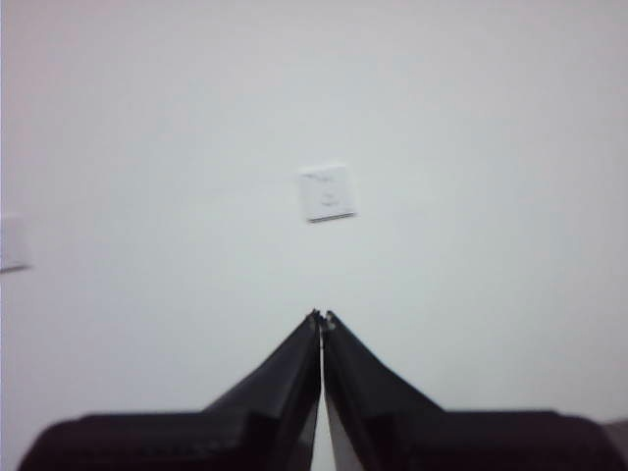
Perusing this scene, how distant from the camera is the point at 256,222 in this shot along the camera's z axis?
803mm

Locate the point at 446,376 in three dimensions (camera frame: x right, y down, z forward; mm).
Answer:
(228, 255, 812)

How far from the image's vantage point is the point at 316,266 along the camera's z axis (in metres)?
0.806

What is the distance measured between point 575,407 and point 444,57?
0.686 meters

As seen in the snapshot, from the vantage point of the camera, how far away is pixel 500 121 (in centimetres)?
82.8

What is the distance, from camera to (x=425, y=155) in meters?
0.820

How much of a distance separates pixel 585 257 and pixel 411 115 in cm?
41.5

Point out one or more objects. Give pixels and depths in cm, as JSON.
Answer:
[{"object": "white socket plate", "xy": [326, 192], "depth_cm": 80.6}]

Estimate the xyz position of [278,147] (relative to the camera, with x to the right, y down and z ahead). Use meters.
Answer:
(-0.078, -0.161, 0.809)

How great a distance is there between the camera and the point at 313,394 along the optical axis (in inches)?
4.50

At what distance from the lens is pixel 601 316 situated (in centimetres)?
82.8

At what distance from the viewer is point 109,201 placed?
2.596ft

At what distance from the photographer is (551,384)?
2.686 feet

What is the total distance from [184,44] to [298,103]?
22.8 cm

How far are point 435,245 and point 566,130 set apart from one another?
328 mm

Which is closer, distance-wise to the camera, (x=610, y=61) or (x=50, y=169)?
(x=50, y=169)

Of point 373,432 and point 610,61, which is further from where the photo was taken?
point 610,61

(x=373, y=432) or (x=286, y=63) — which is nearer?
(x=373, y=432)
